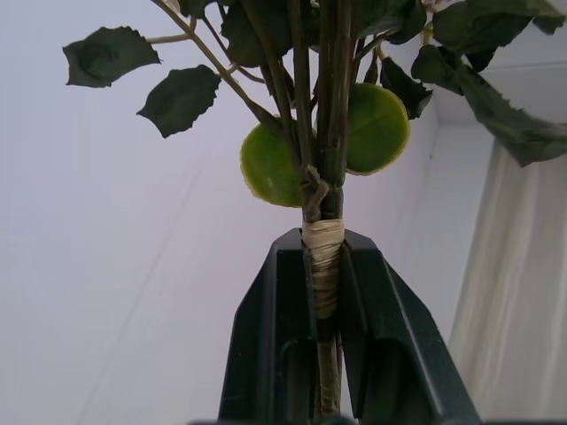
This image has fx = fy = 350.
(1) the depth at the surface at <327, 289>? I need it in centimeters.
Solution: The camera is separated from the surface at <327, 289> by 8.3 centimetres.
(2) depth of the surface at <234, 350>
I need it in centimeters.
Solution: The surface at <234, 350> appears at a camera distance of 6.2 centimetres.
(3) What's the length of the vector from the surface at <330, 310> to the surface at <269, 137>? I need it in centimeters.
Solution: distance from the surface at <330, 310> to the surface at <269, 137> is roughly 4.9 centimetres
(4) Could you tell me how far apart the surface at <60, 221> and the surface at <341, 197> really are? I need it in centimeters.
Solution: The straight-line distance between the surface at <60, 221> and the surface at <341, 197> is 51.5 centimetres.
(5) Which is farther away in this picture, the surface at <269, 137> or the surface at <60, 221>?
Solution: In this photo, of the surface at <269, 137> and the surface at <60, 221>, the more distant one is the surface at <60, 221>.
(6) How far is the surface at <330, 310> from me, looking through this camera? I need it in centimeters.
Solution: The image puts the surface at <330, 310> at a depth of 8.4 centimetres.
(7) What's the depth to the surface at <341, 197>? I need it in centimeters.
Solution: In camera coordinates, the surface at <341, 197> has a depth of 9.1 centimetres.
